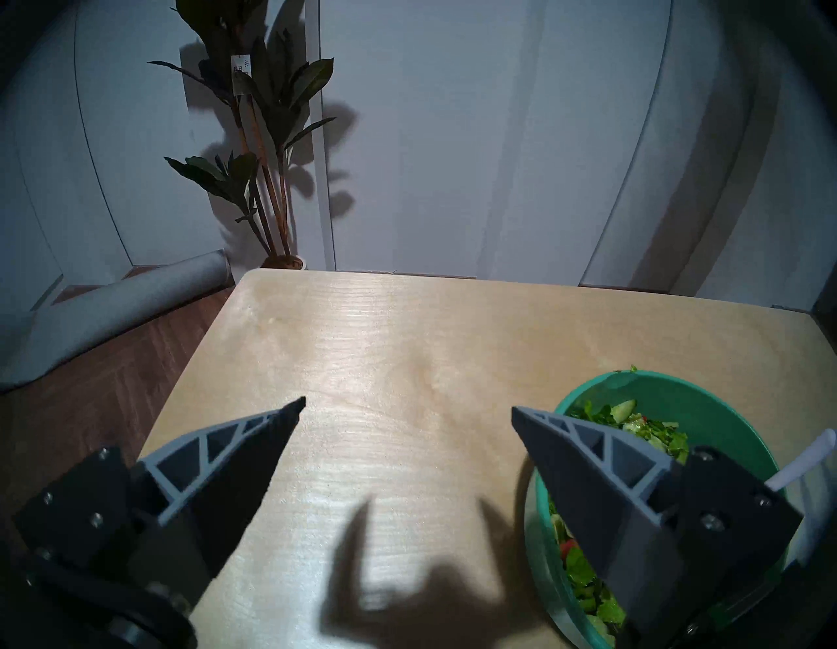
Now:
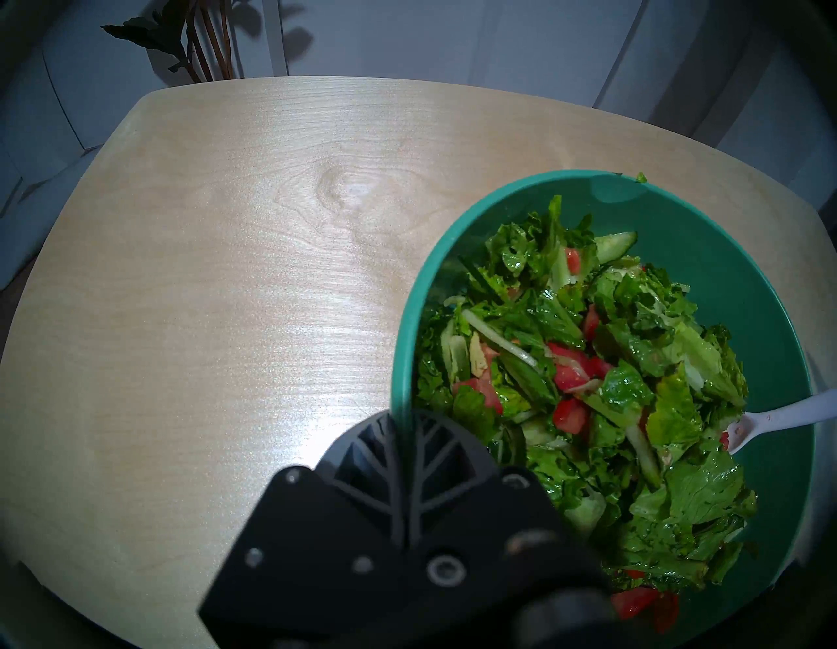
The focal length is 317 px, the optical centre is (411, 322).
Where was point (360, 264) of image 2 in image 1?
[455, 443]
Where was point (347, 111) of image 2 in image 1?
[424, 311]
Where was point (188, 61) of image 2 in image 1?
[250, 214]
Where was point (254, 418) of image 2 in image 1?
[392, 572]
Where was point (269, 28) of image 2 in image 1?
[319, 191]
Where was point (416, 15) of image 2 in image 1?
[440, 184]
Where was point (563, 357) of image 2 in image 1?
hidden
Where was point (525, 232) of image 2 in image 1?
hidden
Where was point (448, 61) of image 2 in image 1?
[465, 222]
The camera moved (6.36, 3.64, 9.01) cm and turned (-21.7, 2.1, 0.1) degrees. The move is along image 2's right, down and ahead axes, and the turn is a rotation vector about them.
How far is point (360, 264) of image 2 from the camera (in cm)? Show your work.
Match in image 1: (455, 443)
Lens distortion: small
With the camera's turn undone = (455, 443) rotated by (21.7, -2.1, -0.1) degrees = (441, 317)
Disparity in x = 441 - 360 = 81 px
Pixels from centre = 441 - 411 = 30 px
Depth = (focal length * move right - pixels from centre * move ahead) / disparity = (317 * 6.36 - 30 * 9.01) / 81 = (2016.12 - 270.3) / 81 = 1745.82 / 81 = 21.6 cm
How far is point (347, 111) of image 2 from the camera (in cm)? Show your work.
Match in image 1: (424, 311)
Lens distortion: too large to triangulate
Depth ≈ 28.7 cm
